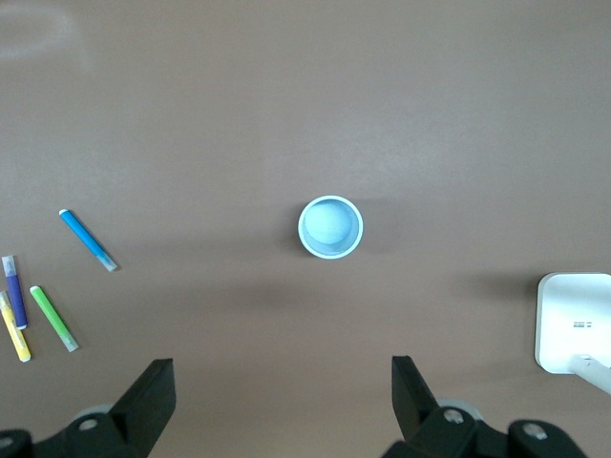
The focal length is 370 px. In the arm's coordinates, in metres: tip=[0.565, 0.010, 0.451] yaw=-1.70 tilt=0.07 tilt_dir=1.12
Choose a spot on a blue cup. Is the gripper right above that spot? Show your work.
Blue cup: at (329, 228)
Where the gripper would land: (316, 247)
Error right in the picture ~ 0.019 m
Error up in the picture ~ 0.021 m
Picture right, in the arm's axes = (cos(yaw), sin(yaw)) = (cos(-1.70), sin(-1.70)) = (-0.129, -0.992)
Picture up, in the arm's axes = (-sin(yaw), cos(yaw)) = (0.992, -0.129)
Move = error right * picture right + error up * picture up = 0.019 * (-0.129, -0.992) + 0.021 * (0.992, -0.129) = (0.018, -0.022) m
Target = tip + move = (0.565, 0.010) + (0.018, -0.022) = (0.583, -0.012) m
Distance to move = sqrt(0.018**2 + (-0.022)**2) = 0.028 m
Lined up (within 0.02 m)? 0.028 >= 0.02, so no
